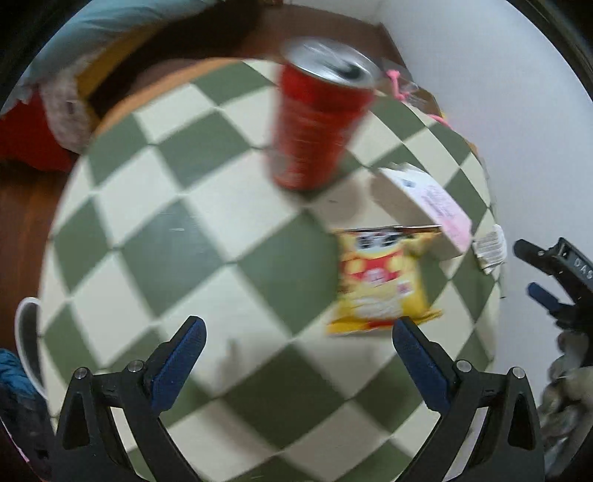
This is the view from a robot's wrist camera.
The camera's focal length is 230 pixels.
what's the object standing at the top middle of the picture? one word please can
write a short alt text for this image a robot gripper reaches toward a yellow snack packet on a checkered table.
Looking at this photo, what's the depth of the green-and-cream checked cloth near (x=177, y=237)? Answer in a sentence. Its depth is about 16.6 centimeters.
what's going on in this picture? a gripper with dark blue pads is over a green and cream checkered table holding a red can, a yellow snack packet and a small white box.
